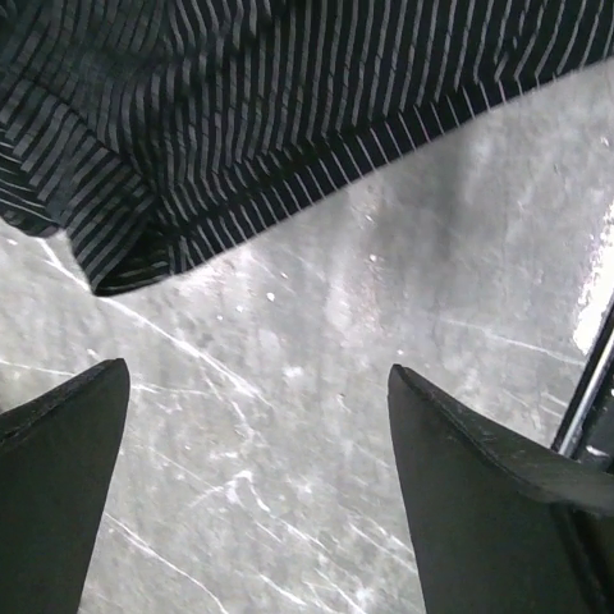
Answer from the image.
Question: Tell me the sideways offset of the striped cloth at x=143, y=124 relative to the end effector.
(1) right: 1.7 in (2) left: 1.7 in
Answer: 2

Question: how far forward along the gripper's pointing direction is the striped cloth relative to the finger tips
(1) 1.4 in (2) 3.8 in (3) 2.3 in
Answer: 2

